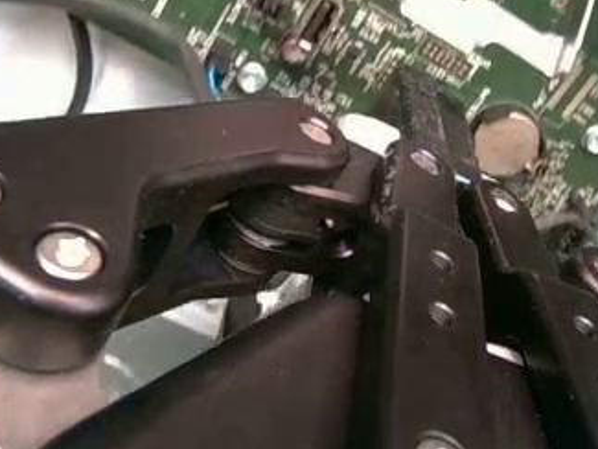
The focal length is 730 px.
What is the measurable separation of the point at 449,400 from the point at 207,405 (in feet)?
0.075

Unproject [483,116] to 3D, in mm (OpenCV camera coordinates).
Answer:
(53, -31, 206)

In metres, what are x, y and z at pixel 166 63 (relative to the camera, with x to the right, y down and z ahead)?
(-0.039, -0.048, 0.218)

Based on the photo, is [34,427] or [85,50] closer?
[34,427]

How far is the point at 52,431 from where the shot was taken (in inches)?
2.65

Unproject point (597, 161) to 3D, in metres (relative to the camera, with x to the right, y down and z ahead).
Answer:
(0.091, -0.019, 0.215)

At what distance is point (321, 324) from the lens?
0.083m

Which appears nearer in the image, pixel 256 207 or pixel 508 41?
pixel 256 207

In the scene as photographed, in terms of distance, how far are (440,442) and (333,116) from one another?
15.5 cm

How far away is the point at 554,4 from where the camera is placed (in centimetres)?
19.0

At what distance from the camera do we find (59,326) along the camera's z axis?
6.8 centimetres

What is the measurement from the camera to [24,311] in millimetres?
67

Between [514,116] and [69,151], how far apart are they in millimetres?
148

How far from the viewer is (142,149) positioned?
3.56 inches

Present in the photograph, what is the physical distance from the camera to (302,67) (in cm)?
20.4

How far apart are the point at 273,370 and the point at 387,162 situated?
5.4 cm

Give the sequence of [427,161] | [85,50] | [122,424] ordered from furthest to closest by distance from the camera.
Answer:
1. [85,50]
2. [427,161]
3. [122,424]

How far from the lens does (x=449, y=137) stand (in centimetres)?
14.4

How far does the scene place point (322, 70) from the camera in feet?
0.669

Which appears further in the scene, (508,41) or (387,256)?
(508,41)

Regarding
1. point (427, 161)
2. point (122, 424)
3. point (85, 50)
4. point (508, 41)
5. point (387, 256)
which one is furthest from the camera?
point (85, 50)

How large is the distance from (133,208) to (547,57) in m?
0.103
